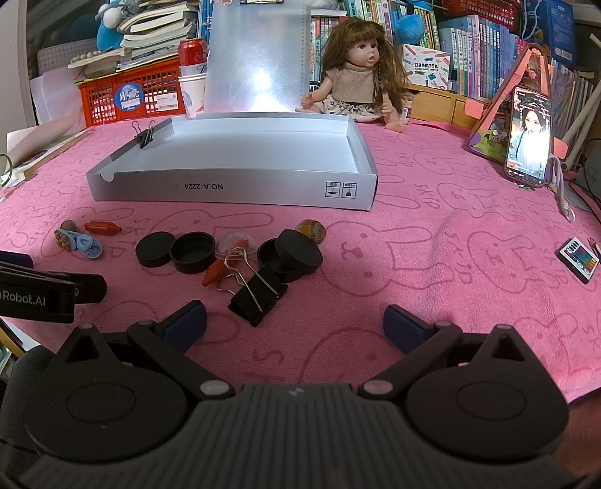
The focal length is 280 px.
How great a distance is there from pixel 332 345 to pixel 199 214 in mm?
163

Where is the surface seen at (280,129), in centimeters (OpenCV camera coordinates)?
(-2.7, -17.4, 42.0)

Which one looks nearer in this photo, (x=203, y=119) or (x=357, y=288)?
(x=357, y=288)

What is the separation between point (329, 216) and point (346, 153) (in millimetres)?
151

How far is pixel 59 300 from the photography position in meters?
0.104

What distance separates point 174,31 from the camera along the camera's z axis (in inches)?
18.64

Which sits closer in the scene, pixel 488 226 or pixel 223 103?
pixel 488 226

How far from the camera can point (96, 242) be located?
0.190 m

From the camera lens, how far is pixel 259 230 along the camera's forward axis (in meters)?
0.223

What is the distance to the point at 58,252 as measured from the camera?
0.193 m

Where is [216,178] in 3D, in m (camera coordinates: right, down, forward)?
(-0.071, -0.053, 0.236)

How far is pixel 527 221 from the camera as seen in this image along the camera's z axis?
25.9cm

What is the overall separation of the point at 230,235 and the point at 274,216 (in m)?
0.046

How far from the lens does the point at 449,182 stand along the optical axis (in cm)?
32.0

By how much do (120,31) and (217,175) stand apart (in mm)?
687

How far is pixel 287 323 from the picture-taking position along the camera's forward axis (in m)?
0.156

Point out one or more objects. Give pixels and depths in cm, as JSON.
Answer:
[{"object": "binder clip", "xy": [257, 296], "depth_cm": 16.0}, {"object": "carrot toy", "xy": [213, 274], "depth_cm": 17.3}, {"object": "black tubs", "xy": [291, 254], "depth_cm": 17.7}]

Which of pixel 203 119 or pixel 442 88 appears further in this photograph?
pixel 442 88
